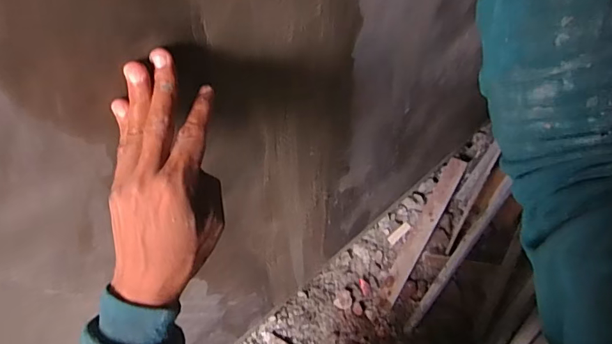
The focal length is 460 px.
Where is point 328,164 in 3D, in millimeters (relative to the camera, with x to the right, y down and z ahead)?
(39, -14, 800)

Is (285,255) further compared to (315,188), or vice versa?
(285,255)

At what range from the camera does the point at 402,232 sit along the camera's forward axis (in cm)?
154.9

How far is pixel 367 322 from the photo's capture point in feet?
4.68

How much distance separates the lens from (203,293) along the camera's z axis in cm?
83.7

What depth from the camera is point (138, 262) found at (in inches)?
13.39

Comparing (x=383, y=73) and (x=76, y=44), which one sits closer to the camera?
(x=76, y=44)

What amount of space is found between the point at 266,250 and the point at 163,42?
608 millimetres

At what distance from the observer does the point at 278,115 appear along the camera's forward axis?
0.56 metres

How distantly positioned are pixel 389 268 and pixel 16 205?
1.27m

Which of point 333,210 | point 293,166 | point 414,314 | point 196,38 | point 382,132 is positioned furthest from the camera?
point 414,314

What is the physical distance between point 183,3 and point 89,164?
158mm

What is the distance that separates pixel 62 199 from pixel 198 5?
204 mm

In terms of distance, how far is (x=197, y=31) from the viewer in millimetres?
367

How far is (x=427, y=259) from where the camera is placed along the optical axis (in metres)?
1.49

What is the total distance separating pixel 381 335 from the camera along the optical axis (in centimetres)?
140.8

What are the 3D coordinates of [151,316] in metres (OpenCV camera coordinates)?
(-0.114, 0.106, 0.338)

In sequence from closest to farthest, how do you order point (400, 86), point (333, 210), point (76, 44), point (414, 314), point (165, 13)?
point (76, 44) → point (165, 13) → point (400, 86) → point (333, 210) → point (414, 314)

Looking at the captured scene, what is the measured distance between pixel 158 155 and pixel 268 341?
120.2 centimetres

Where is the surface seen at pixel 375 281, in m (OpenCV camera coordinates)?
(0.226, 0.354, 1.478)

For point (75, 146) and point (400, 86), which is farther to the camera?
point (400, 86)

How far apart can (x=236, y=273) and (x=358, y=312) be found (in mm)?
669

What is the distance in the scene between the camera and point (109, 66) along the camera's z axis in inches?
13.15
